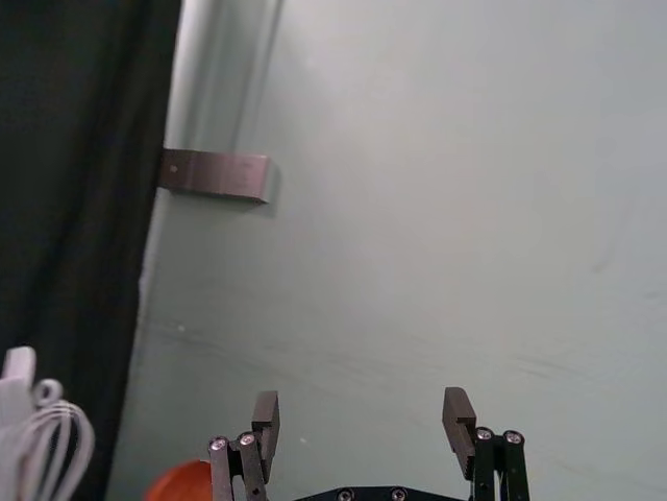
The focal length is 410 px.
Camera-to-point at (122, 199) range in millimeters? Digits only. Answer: 844
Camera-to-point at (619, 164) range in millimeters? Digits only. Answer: 634
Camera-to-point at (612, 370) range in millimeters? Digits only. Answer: 608
